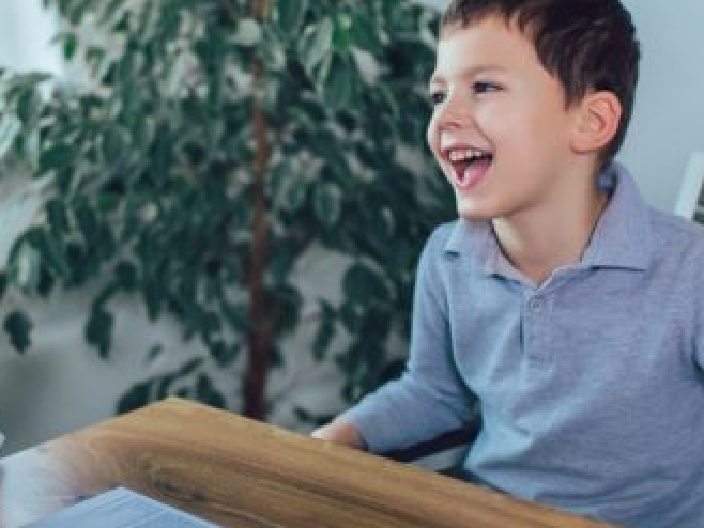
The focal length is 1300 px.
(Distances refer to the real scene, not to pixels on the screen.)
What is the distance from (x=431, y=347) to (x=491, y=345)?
90 millimetres

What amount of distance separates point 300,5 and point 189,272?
1.91ft

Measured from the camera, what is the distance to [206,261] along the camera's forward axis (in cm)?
250

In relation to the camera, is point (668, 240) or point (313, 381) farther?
point (313, 381)

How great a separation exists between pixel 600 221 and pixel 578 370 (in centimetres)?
16

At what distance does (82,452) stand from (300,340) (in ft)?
5.51

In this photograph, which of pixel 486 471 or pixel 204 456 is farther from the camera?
pixel 486 471

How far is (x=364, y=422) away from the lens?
4.74ft

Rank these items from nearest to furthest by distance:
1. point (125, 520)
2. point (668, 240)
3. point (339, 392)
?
point (125, 520), point (668, 240), point (339, 392)

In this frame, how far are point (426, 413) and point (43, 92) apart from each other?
127cm

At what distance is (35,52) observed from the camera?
2.55 meters

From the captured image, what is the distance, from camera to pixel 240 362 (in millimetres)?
2749

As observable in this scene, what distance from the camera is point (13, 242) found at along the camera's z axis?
2.38 metres

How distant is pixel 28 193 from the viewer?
2334 mm

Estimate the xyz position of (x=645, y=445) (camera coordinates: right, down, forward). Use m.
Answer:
(0.30, 0.19, 1.40)

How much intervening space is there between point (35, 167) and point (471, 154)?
3.25ft

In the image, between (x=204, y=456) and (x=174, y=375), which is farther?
(x=174, y=375)

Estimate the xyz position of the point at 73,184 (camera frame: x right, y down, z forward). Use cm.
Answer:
(-49, -14, 226)

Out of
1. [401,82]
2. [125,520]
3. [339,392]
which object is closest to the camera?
[125,520]

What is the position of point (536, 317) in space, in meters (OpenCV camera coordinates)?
(0.19, 0.06, 1.42)

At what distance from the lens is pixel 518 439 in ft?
4.73

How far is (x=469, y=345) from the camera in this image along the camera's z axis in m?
1.52

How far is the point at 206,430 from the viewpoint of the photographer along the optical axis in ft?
4.29
